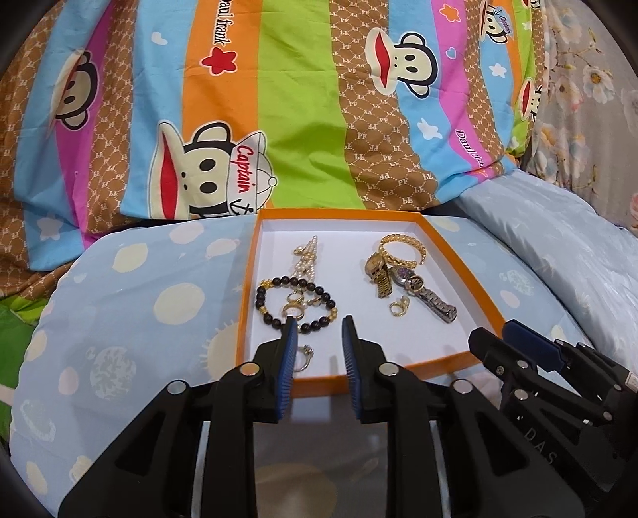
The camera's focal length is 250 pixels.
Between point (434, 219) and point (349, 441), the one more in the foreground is point (349, 441).
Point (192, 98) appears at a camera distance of 299 mm.
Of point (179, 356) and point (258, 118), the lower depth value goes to point (179, 356).
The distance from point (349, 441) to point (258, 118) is 431 mm.
